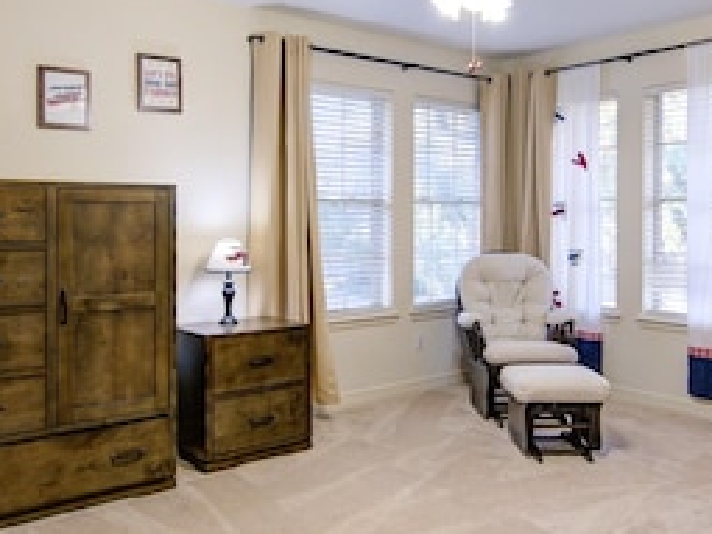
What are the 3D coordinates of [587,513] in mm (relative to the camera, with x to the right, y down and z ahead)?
(965, 1007, 3142)

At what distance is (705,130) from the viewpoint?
438cm

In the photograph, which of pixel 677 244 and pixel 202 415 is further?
pixel 677 244

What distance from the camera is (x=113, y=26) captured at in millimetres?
3734

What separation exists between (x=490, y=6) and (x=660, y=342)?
291 cm

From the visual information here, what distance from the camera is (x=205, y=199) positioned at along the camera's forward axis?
413 centimetres

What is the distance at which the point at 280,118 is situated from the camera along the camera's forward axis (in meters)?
4.27

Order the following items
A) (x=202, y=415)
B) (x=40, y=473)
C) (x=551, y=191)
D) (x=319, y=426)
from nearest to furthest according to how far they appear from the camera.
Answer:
(x=40, y=473) → (x=202, y=415) → (x=319, y=426) → (x=551, y=191)

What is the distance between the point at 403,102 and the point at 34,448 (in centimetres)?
316

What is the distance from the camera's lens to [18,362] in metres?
3.01

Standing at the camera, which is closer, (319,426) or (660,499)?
(660,499)

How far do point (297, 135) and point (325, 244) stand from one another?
0.77m

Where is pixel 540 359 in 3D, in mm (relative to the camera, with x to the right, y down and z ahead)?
(1091, 528, 4410)

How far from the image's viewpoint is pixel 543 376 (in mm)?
3902

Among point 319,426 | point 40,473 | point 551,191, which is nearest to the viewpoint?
point 40,473

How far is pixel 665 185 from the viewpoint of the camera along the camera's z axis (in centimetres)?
469

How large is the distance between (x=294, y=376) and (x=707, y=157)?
2735 mm

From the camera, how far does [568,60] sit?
5142mm

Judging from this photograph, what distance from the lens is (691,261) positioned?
4498 millimetres

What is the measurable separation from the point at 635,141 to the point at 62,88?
348 cm

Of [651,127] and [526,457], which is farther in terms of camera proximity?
[651,127]

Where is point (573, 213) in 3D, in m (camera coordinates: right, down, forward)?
(1.51, -0.38, 5.11)

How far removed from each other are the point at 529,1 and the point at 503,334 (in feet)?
6.76
